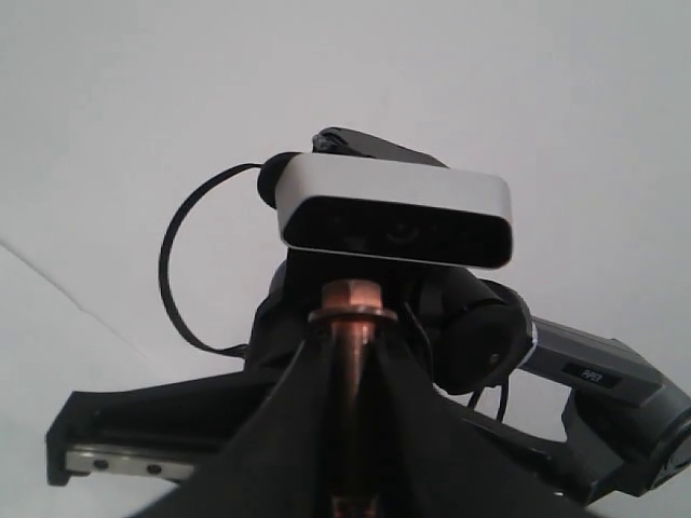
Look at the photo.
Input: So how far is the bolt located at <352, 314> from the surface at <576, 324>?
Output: 68.1 cm
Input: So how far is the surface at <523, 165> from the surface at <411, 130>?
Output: 14.9 cm
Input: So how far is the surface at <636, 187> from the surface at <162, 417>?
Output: 63.5 cm
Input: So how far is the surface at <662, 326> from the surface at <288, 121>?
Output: 53.5 cm
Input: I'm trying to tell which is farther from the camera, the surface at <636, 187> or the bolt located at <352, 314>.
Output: The surface at <636, 187>
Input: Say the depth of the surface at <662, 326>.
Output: 68.4 cm
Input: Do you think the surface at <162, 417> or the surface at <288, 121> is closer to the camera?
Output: The surface at <162, 417>
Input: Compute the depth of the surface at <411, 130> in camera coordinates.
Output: 63.2 cm
